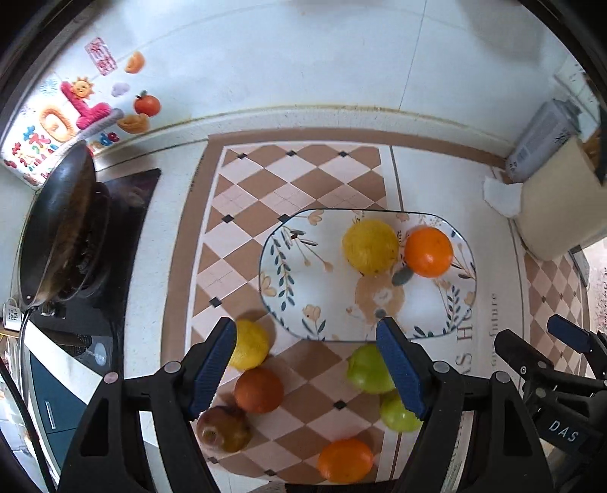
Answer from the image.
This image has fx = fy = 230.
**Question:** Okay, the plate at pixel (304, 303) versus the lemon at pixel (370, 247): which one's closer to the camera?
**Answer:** lemon

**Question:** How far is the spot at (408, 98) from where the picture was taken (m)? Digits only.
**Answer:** 0.290

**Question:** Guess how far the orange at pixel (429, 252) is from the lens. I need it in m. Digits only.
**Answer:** 0.237

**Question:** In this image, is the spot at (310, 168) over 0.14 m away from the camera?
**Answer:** yes

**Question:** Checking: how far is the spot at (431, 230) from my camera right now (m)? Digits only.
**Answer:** 0.245

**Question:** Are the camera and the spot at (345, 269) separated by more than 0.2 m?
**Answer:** yes

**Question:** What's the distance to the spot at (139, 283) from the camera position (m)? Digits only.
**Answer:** 0.304

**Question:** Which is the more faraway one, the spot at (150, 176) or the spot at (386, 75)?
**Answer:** spot at (150, 176)

